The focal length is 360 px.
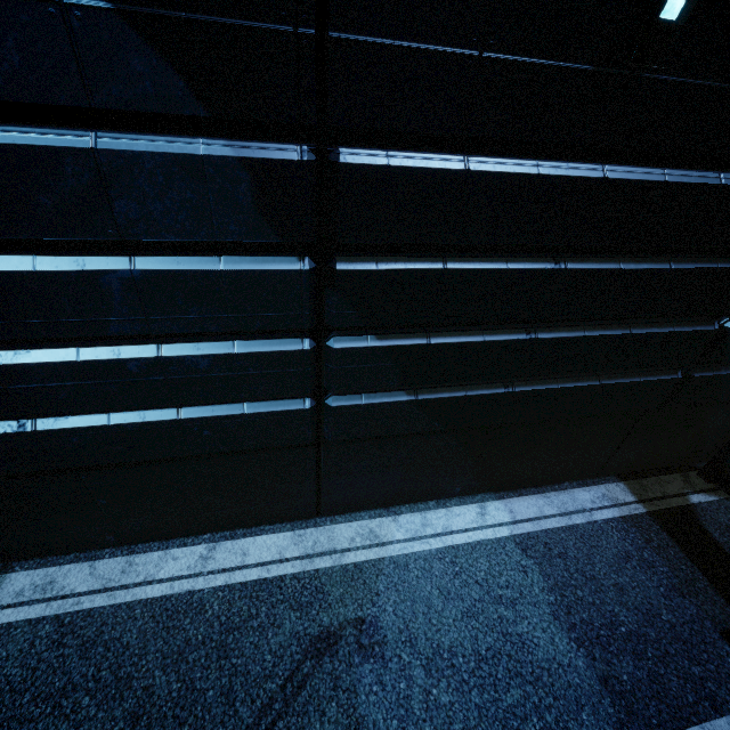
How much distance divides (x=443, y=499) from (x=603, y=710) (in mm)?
3483

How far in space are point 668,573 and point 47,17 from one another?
10351 millimetres

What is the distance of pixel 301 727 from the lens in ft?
14.8

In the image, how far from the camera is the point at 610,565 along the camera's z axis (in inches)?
254

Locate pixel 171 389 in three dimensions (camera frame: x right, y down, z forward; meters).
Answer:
(-2.18, 0.28, 4.11)

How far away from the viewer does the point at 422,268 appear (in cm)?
383

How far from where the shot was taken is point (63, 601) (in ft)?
17.6

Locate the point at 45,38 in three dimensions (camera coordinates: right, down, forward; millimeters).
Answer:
(-2161, -2207, 2465)

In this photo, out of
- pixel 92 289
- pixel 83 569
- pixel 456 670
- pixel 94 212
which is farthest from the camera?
pixel 83 569

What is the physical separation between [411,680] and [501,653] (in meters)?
1.39

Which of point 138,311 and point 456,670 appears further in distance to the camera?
point 456,670

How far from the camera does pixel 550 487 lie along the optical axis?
768 centimetres

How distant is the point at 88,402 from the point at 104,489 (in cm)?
190

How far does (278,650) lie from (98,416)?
398 centimetres

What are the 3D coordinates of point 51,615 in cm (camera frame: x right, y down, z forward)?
(-448, 359, 523)

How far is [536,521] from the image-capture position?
7.02 meters

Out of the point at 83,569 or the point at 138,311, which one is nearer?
the point at 138,311

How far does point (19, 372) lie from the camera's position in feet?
11.9

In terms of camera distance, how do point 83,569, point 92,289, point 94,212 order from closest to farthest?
point 94,212 → point 92,289 → point 83,569

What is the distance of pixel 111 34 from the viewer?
252 centimetres

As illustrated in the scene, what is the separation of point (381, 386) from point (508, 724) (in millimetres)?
4642

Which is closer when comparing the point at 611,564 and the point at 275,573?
the point at 275,573

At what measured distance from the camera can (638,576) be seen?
634cm
